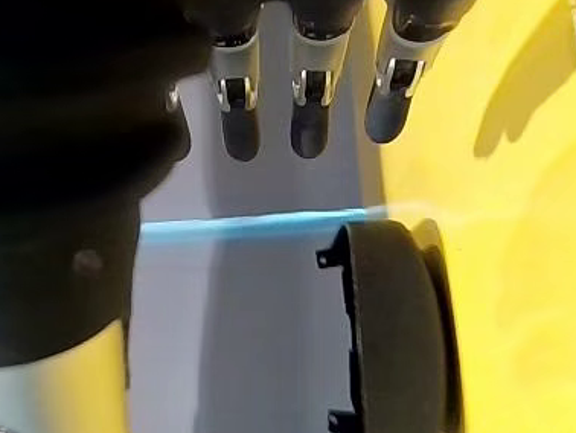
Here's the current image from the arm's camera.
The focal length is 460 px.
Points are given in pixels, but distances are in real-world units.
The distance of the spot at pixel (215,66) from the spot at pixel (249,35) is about 1.3 centimetres.
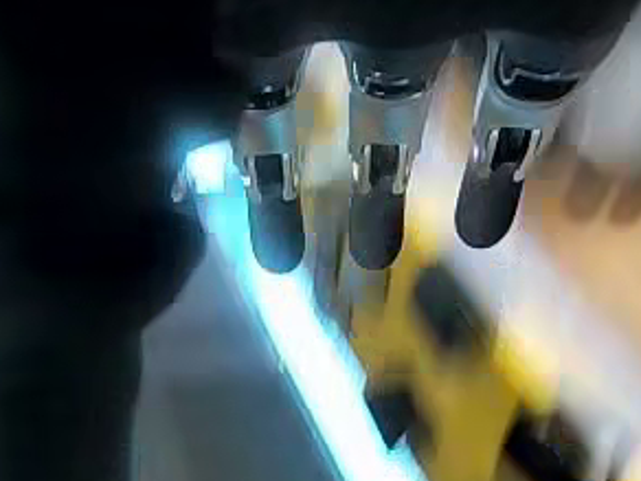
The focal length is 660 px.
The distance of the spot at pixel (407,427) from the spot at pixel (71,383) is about 69.0 centimetres.
